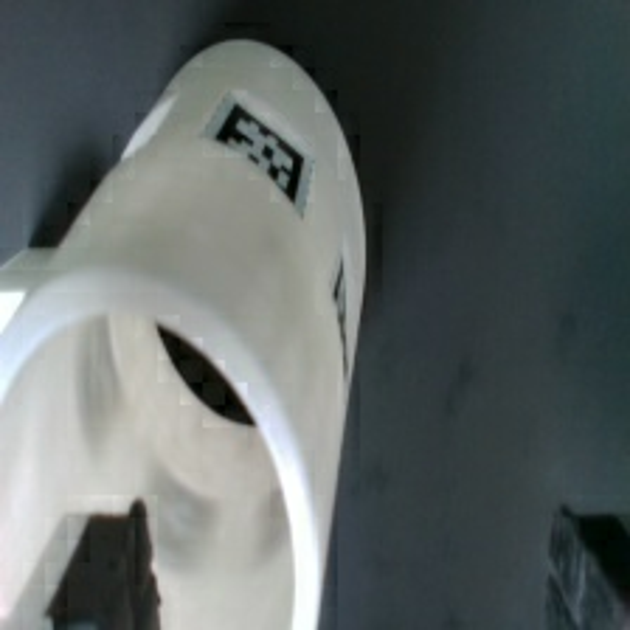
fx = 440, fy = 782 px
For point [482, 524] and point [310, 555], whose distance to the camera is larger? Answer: Point [482, 524]
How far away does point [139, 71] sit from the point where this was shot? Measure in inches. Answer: 6 inches
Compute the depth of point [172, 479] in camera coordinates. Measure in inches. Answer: 6 inches
